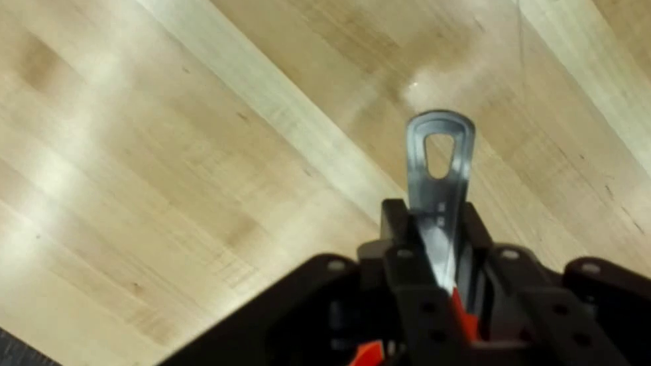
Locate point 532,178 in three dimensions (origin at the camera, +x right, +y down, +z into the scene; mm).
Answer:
(119, -2, 275)

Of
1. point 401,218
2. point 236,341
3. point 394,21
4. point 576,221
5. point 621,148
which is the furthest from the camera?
point 576,221

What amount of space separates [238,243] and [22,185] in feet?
0.443

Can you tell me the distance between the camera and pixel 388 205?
0.533ft

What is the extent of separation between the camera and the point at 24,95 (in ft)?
0.912

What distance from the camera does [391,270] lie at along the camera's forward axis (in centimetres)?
12.0

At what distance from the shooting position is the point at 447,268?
0.158m

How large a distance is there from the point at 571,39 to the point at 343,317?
199 mm

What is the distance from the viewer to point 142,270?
32.9 centimetres

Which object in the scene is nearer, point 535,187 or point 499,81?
point 499,81

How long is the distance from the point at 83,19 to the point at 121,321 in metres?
0.210

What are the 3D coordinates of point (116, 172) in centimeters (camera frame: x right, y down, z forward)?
(-12.4, -0.6, 29.4)

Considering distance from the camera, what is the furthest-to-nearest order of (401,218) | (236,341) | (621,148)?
(621,148) > (401,218) > (236,341)

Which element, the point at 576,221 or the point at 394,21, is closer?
the point at 394,21

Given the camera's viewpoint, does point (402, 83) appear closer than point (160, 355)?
Yes

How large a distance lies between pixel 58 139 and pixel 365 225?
0.186 metres

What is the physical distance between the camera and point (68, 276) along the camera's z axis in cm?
33.8

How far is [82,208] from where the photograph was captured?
30.9 cm

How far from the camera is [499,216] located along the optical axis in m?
0.288

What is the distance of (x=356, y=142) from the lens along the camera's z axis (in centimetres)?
27.2

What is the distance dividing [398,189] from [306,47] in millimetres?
96

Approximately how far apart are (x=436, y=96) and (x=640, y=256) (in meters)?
0.168

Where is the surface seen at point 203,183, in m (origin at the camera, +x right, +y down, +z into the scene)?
(-0.072, 0.000, 0.292)
